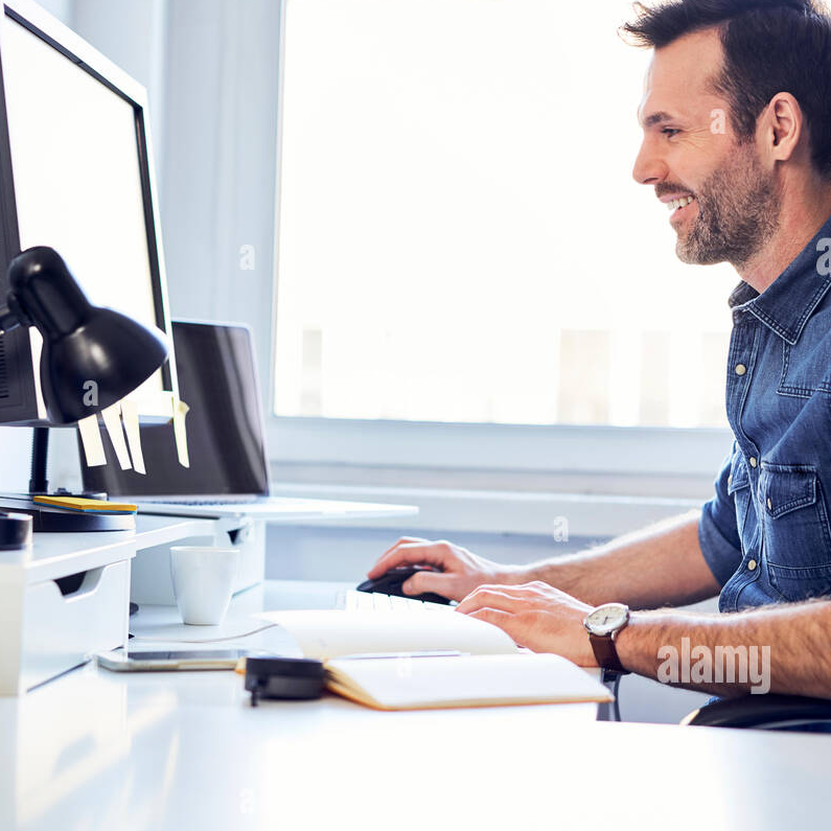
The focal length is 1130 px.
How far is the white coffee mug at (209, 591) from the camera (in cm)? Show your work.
Edge pixels: (204, 546), (204, 626)
Physical size: about 8.2 cm
Size in the image = 626 - 546 = 80 px
Depth = focal length * physical size / size in the image = 1130 * 8.2 / 80 = 115.8 cm
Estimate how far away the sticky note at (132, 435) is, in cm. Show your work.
Edge pixels: (128, 398), (136, 472)
Physical size: about 6.9 cm
Size in the image = sqrt((136 - 128)^2 + (472 - 398)^2) = 74 px
Depth = focal length * physical size / size in the image = 1130 * 6.9 / 74 = 105.4 cm
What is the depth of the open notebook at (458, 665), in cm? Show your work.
Edge pixels: (268, 616), (608, 700)
Physical size: about 27.5 cm
Size in the image = sqrt((608 - 268)^2 + (700 - 616)^2) = 350 px
Depth = focal length * physical size / size in the image = 1130 * 27.5 / 350 = 88.8 cm
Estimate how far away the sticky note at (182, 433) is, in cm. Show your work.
Edge pixels: (180, 399), (181, 466)
Physical size: about 7.2 cm
Size in the image = sqrt((181 - 180)^2 + (466 - 399)^2) = 67 px
Depth = focal length * physical size / size in the image = 1130 * 7.2 / 67 = 121.4 cm
